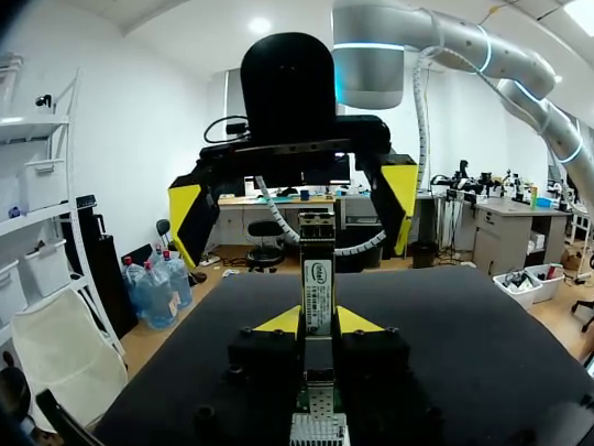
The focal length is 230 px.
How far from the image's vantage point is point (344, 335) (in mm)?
99

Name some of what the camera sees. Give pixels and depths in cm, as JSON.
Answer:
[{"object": "optical module", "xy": [317, 283], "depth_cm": 11.8}]

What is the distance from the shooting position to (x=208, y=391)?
0.233m

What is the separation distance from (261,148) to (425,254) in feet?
7.717

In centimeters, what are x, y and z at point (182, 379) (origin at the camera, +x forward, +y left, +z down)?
(24.6, 17.1, 22.2)

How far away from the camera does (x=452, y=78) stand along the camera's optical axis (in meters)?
2.112

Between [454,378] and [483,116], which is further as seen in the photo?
[483,116]

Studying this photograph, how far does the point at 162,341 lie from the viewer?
1.251m

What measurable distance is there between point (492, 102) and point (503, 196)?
1.340 metres

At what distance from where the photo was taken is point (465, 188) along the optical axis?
1635mm

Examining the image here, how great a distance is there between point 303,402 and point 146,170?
250.7 cm

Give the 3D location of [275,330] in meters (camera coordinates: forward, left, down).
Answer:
(0.105, 0.011, 0.053)

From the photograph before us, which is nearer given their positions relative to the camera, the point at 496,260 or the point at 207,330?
the point at 207,330

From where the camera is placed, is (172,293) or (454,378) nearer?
(454,378)

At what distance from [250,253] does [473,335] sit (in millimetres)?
2180

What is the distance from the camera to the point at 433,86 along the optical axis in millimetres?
2241

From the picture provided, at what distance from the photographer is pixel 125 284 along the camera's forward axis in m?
1.385

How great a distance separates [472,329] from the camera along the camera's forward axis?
280 millimetres
